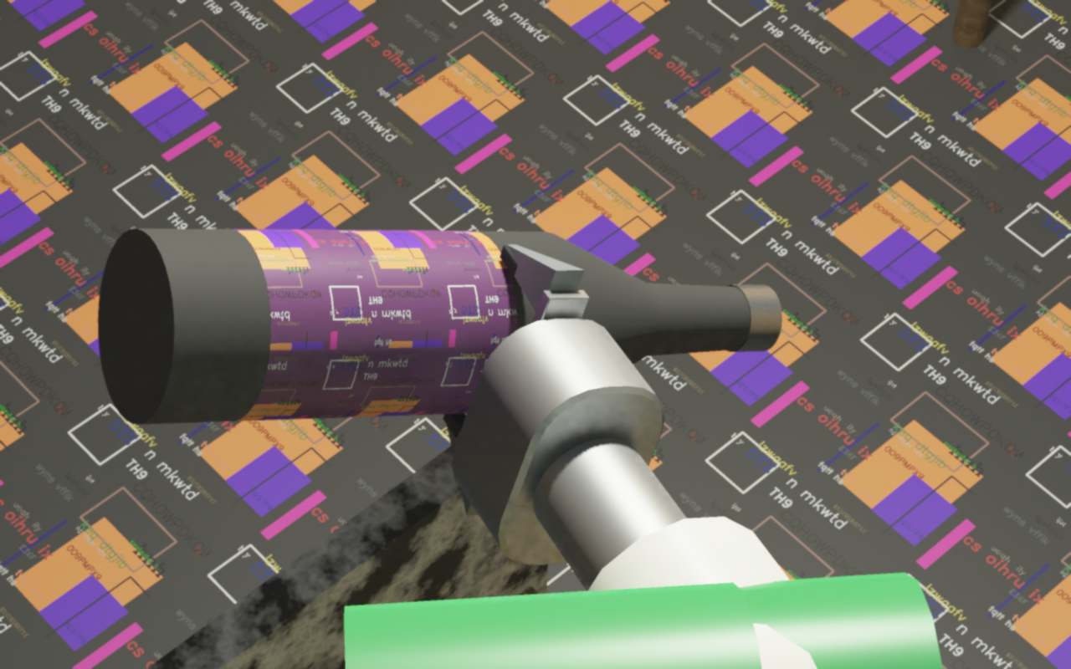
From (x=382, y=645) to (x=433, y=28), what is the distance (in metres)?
1.683

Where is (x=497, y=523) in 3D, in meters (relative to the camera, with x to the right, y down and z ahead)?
(-0.015, 0.073, 1.011)

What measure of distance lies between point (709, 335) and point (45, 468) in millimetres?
1038

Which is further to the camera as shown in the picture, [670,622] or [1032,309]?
[1032,309]

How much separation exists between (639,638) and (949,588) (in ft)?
4.359

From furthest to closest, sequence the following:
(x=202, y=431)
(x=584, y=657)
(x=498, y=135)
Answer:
(x=498, y=135), (x=202, y=431), (x=584, y=657)

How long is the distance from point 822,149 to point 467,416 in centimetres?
128.7

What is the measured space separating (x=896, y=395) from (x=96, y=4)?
32.12 inches

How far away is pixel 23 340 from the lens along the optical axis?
6.995ft

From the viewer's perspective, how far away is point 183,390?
0.986 m

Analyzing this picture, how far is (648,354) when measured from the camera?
1123mm

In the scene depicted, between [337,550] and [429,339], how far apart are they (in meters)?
0.114

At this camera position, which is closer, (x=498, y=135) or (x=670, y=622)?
(x=670, y=622)

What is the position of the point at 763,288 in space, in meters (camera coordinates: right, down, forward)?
(0.101, -0.020, 1.155)

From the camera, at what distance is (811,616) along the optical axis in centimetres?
88.8

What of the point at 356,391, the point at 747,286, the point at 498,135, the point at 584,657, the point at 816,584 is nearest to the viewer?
the point at 584,657

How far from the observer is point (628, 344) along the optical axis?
109.8 centimetres

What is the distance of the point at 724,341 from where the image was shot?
44.89 inches

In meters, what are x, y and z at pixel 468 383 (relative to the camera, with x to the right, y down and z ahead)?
(-0.027, 0.020, 1.051)

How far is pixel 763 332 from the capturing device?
1147 mm

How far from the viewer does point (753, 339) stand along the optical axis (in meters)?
1.147

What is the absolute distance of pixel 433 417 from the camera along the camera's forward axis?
2.091m
